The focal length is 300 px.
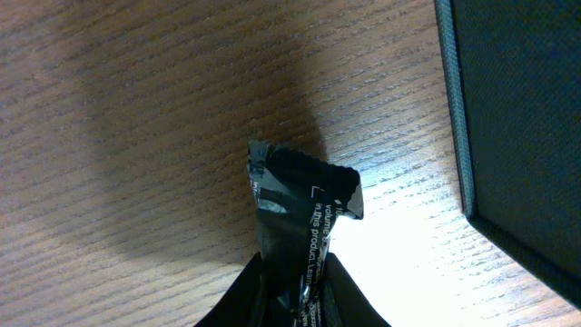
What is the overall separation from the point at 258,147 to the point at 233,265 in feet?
0.163

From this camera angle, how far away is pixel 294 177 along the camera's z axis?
0.070m

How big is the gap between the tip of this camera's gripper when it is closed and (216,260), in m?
0.025

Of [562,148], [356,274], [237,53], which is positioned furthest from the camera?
[356,274]

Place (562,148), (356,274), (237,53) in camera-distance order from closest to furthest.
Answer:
1. (562,148)
2. (237,53)
3. (356,274)

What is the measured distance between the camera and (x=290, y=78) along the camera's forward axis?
0.084 m

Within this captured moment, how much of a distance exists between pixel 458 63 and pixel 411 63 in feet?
0.041

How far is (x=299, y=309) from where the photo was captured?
2.46 inches

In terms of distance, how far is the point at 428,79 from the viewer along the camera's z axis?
0.284 ft

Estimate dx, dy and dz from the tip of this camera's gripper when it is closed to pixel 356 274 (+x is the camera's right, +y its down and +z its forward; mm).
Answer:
(23, 6, 9)

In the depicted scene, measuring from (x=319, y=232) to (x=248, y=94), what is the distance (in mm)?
43

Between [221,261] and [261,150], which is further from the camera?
[221,261]

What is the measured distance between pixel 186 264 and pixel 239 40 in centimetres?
7.4

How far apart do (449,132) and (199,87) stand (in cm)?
7.7

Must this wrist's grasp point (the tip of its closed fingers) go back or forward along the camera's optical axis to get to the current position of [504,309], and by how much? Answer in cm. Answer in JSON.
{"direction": "forward", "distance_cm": 1.9}

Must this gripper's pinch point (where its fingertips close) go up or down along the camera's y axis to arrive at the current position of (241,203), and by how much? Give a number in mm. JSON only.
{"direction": "up", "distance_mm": 21}

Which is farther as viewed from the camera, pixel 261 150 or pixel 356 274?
pixel 356 274

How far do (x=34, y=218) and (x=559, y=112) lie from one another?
13.8 cm

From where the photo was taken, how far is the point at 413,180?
96 millimetres

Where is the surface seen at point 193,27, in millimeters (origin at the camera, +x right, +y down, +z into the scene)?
(-27, -36, 78)

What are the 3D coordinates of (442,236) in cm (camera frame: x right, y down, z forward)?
(5.2, 2.5, 10.2)

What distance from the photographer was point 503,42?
0.206 ft

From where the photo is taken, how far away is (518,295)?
0.370 ft

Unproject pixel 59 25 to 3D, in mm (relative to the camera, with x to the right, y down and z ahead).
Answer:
(-61, -36, 76)

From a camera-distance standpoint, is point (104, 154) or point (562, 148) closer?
point (562, 148)

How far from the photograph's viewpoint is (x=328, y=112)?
88mm

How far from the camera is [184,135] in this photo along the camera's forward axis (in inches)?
3.41
